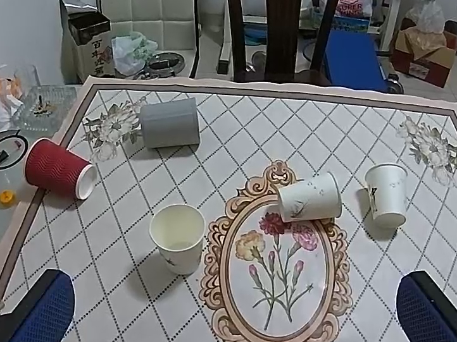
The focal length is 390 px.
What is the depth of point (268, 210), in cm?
63.5
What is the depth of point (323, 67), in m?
1.860
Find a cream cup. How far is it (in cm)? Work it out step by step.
Position in the image: (178, 237)
Endpoints: (166, 206), (197, 266)
Size in the image = sqrt((197 - 166)**2 + (266 - 206)**2) = 68 px
Physical size ~ 9.2 cm
Depth = focal length * physical size / size in the image = 390 * 9.2 / 68 = 52.8 cm
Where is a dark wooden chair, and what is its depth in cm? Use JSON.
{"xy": [285, 5], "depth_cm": 133.8}
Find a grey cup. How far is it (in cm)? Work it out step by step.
Position in the image: (169, 125)
Endpoints: (141, 125), (198, 121)
Size in the image = sqrt((198 - 141)**2 + (125 - 121)**2) = 57 px
Physical size ~ 10.3 cm
Depth = focal length * physical size / size in the image = 390 * 10.3 / 57 = 70.5 cm
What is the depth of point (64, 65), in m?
1.266
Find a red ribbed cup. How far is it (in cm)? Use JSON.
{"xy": [59, 171], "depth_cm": 60.0}
